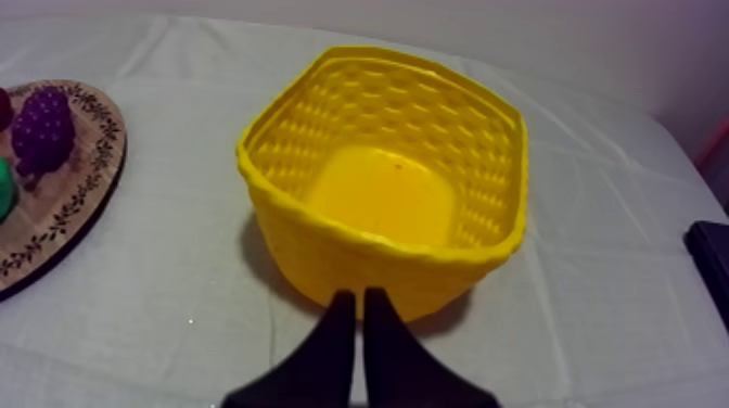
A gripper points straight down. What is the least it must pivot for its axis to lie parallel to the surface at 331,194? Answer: ~90°.
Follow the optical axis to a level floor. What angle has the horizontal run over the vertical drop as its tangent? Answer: ~44°.
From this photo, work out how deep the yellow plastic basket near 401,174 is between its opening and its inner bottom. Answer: ~0.107m.
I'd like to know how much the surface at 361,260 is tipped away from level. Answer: ~86°.
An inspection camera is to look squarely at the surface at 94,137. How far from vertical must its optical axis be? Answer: ~8°.
